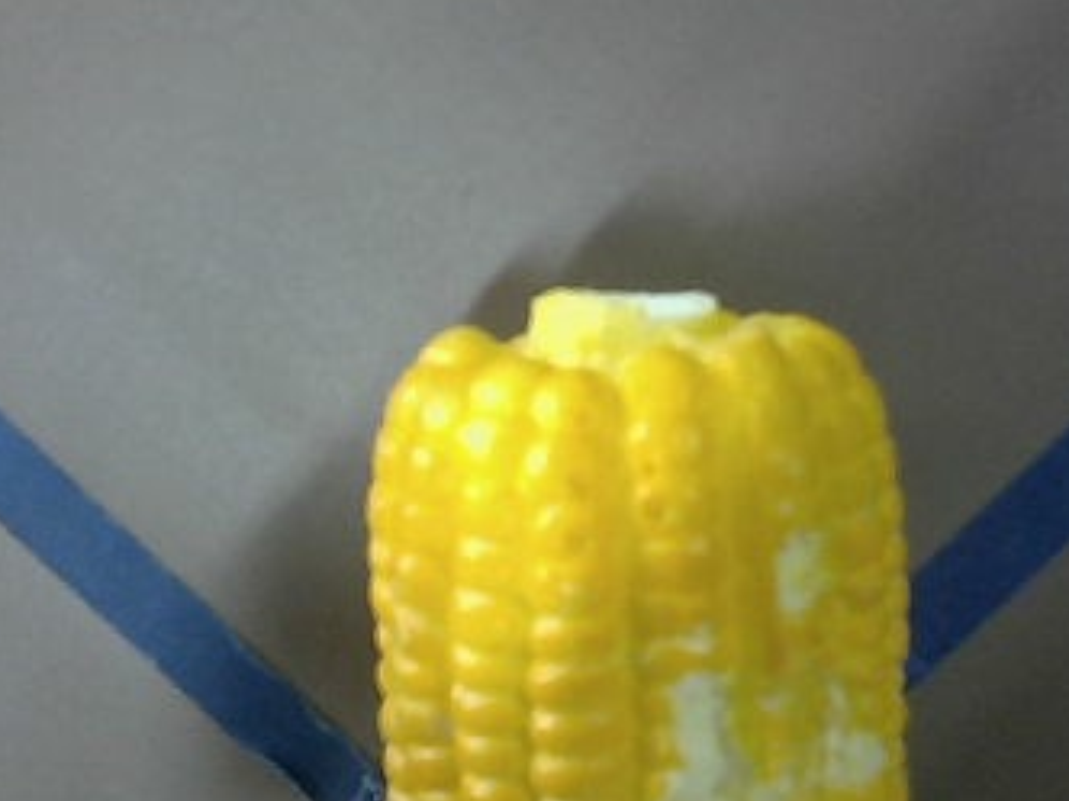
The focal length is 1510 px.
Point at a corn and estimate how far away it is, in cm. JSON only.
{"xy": [635, 519], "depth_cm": 13.3}
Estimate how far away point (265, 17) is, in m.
0.177
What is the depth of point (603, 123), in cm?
17.9
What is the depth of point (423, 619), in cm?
14.1
